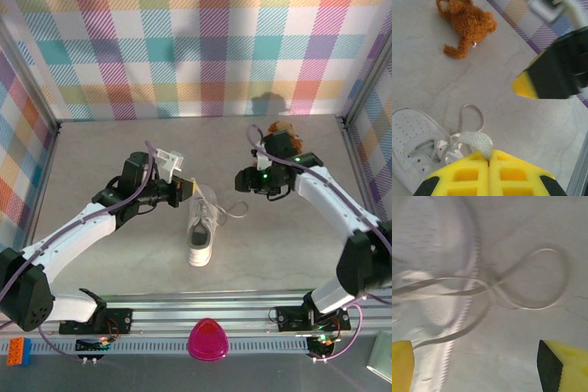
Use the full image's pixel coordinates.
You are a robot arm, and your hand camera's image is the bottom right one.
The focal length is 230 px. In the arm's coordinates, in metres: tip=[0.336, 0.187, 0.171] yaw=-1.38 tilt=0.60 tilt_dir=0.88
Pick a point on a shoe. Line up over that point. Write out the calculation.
Shoe: at (435, 243)
Where the gripper would land: (535, 298)
Error right in the image ≈ -0.089 m
Error up in the image ≈ 0.058 m
Image right, in the arm's axes = (cos(yaw), sin(yaw)) = (cos(-1.38), sin(-1.38)) = (0.190, -0.982)
Image up, in the arm's axes = (-sin(yaw), cos(yaw)) = (0.982, 0.190)
Move = error right × image right + error up × image up = -0.089 × (0.190, -0.982) + 0.058 × (0.982, 0.190) = (0.040, 0.098) m
Goal = tip + move = (0.336, 0.187) + (0.040, 0.098) = (0.376, 0.285) m
Distance to move = √(0.040² + 0.098²) = 0.106 m
Lined up before moving (within 0.02 m)? 0.106 ≥ 0.02, so no
